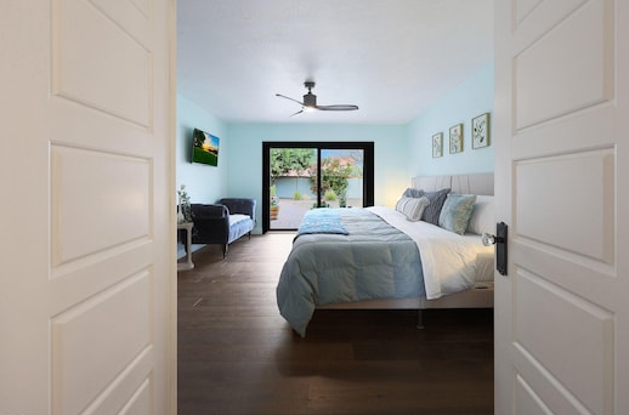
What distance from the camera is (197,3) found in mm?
2240

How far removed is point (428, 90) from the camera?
4214 mm

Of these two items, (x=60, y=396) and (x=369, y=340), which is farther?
(x=369, y=340)

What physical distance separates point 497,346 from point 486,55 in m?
3.01

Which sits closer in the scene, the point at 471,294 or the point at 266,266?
the point at 471,294

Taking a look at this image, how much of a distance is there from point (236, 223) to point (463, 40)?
4.00m

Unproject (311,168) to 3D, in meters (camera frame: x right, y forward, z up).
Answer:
(-0.05, 6.95, 0.91)

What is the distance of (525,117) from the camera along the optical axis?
0.95m

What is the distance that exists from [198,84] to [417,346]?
395 cm

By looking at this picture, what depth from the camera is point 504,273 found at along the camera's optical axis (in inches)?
43.7

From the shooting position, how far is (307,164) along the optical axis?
6.98 m

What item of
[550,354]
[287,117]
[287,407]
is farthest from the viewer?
[287,117]

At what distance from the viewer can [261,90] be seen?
4294mm

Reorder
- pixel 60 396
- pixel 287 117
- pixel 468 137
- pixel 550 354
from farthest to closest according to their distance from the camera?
pixel 287 117, pixel 468 137, pixel 550 354, pixel 60 396

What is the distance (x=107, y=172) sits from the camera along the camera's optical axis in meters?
0.85

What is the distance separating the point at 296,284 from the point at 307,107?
2507mm

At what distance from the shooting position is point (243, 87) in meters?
4.22

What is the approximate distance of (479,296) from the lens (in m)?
2.40

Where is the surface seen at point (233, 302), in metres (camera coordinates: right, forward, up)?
(-0.75, 3.02, -0.88)

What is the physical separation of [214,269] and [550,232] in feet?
12.8

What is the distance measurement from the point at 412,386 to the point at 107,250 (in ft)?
5.60

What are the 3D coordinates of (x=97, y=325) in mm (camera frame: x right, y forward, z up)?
(-546, 833, -296)

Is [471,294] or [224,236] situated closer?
[471,294]
